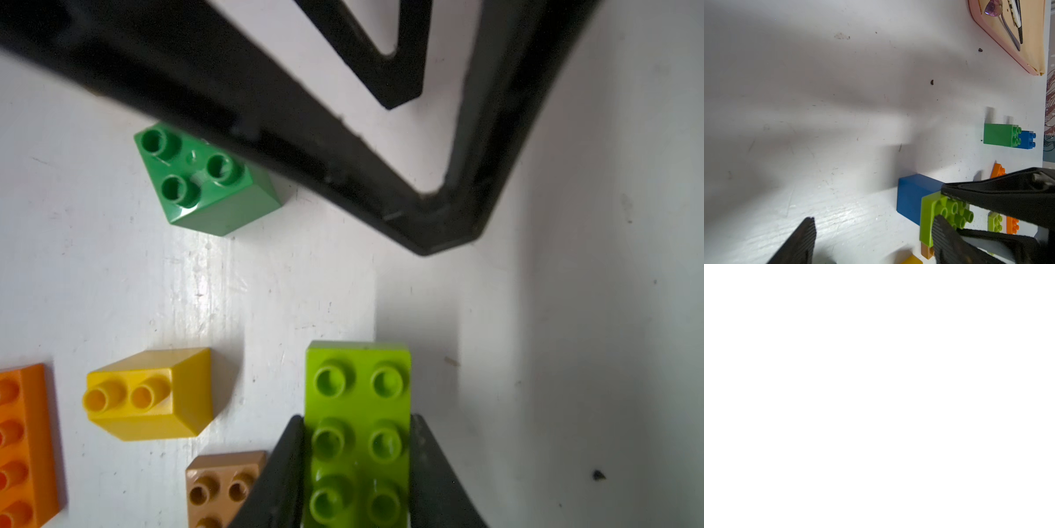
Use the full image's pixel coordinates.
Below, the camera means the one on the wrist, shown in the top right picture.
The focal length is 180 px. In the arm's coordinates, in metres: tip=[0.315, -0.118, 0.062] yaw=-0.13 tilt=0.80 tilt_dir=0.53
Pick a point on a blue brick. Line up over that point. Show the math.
Blue brick: pixel (913, 195)
Spot straight below the gripper: (830, 194)
Offset right in the picture ~ 0.072 m
Offset up in the picture ~ -0.013 m
Picture right, in the arm's axes = (cos(yaw), sin(yaw)) = (cos(-0.13), sin(-0.13)) = (0.992, -0.130)
Picture up, in the arm's axes = (-sin(yaw), cos(yaw)) = (0.130, 0.992)
Move = offset right * picture right + offset up * picture up = 0.072 * (0.992, -0.130) + (-0.013) * (0.130, 0.992) = (0.070, -0.022) m
Target = tip + move = (0.315, -0.118) + (0.070, -0.022) = (0.385, -0.140) m
Distance to move = sqrt(0.070**2 + (-0.022)**2) = 0.073 m
Lined up to begin with (within 0.02 m)? 0.073 >= 0.02, so no
